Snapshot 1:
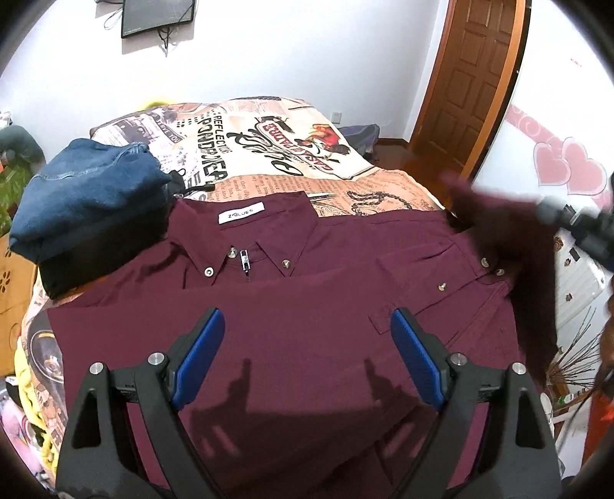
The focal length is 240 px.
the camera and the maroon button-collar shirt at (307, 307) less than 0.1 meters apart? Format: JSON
{"result": false}
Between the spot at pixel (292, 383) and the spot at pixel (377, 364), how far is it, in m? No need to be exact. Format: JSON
{"result_m": 0.07}
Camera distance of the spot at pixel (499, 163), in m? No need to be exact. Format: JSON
{"result_m": 0.82}
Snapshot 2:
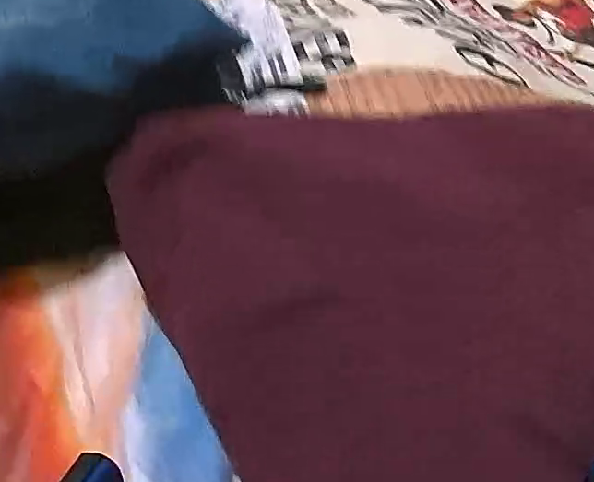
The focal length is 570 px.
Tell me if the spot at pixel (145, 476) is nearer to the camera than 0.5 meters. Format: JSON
{"result": true}
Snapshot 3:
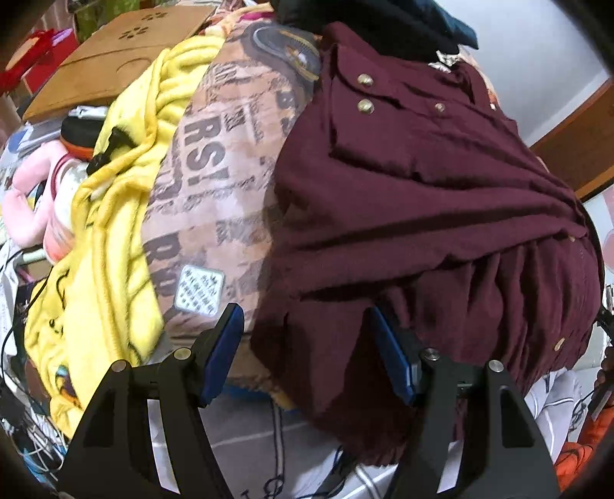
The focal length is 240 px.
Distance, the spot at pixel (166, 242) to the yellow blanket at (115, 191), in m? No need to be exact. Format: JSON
{"result_m": 0.06}
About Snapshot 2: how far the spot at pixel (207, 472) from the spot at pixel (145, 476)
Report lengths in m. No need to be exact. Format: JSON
{"result_m": 0.03}
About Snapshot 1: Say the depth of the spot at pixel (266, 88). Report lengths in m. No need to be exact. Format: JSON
{"result_m": 1.19}
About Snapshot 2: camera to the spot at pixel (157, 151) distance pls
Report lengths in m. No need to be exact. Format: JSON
{"result_m": 0.25}
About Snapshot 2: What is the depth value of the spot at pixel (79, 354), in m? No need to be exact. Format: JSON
{"result_m": 0.28}
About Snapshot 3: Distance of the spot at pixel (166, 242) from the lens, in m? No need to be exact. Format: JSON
{"result_m": 0.13}
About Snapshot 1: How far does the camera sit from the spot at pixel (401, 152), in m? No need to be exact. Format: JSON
{"result_m": 1.92}
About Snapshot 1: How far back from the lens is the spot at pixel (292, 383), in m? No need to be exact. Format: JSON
{"result_m": 0.16}
